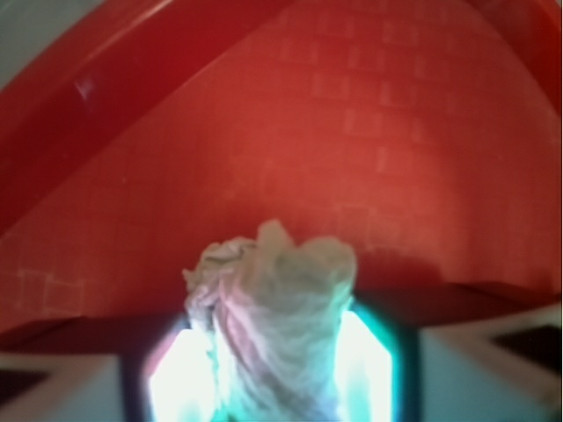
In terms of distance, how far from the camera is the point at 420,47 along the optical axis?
66 millimetres

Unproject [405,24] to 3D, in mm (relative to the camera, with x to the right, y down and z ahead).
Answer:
(33, -46, 66)

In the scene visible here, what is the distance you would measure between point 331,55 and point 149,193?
0.053m

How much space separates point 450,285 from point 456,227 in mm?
13

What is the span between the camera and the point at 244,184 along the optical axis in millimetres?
65

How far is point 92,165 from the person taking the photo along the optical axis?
0.066 metres

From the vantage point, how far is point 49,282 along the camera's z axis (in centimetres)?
6.5

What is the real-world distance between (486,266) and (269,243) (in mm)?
50

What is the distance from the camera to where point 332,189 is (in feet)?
0.213

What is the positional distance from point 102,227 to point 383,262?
64 mm

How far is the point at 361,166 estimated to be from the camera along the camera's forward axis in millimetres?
65

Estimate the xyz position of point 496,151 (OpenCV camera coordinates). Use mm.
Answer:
(54, -15, 65)

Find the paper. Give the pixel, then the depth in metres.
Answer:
[274,324], 0.056 metres

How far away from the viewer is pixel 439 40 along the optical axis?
0.066 m

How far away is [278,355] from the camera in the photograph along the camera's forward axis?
56 millimetres
